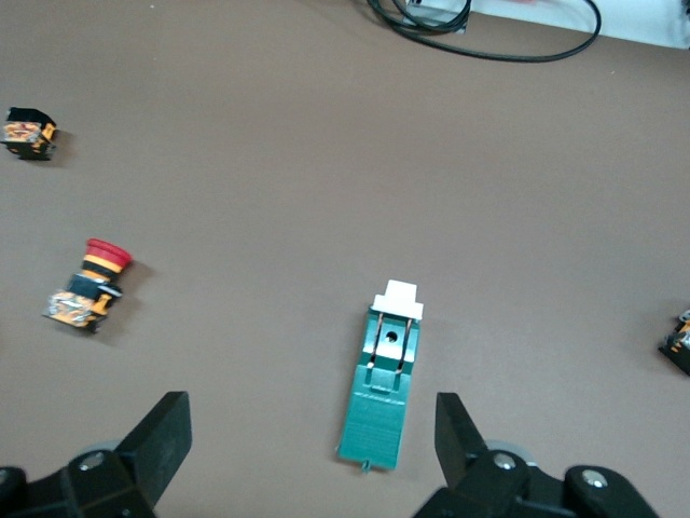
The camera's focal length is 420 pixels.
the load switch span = 5.6 inches
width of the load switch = 1.7 inches
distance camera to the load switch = 12.4 inches
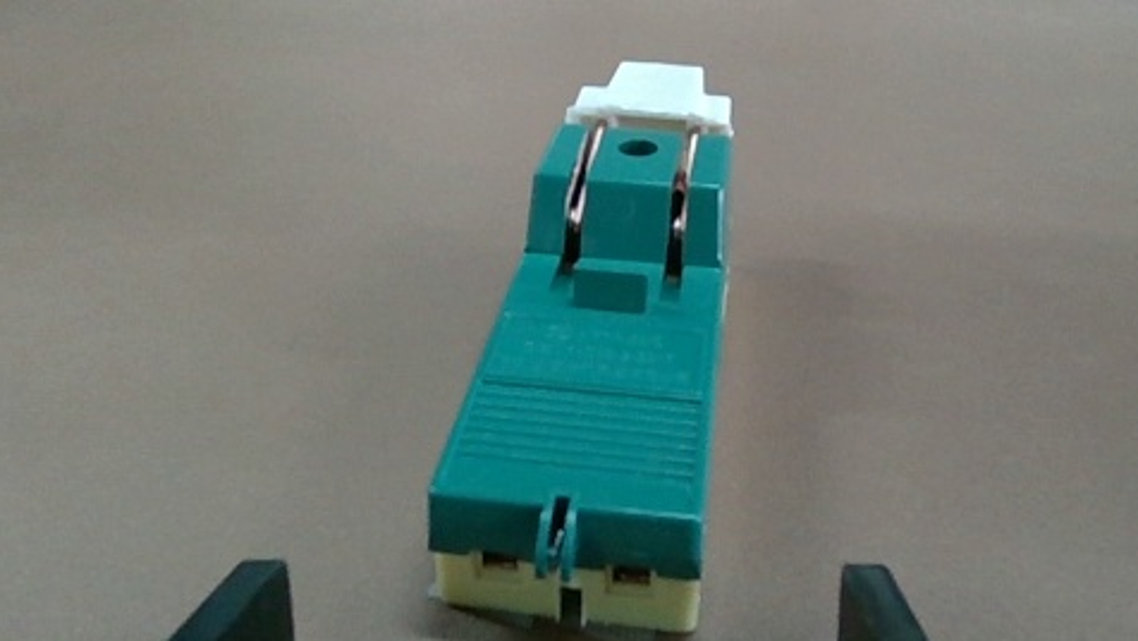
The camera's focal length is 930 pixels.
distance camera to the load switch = 6.5 inches
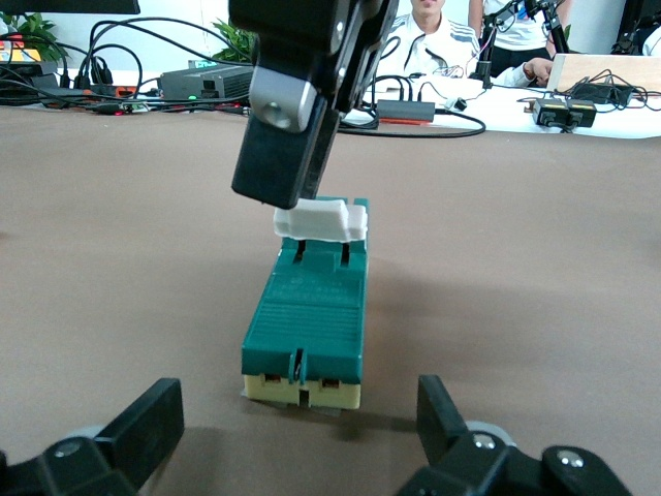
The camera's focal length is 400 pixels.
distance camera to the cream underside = 5.9 inches
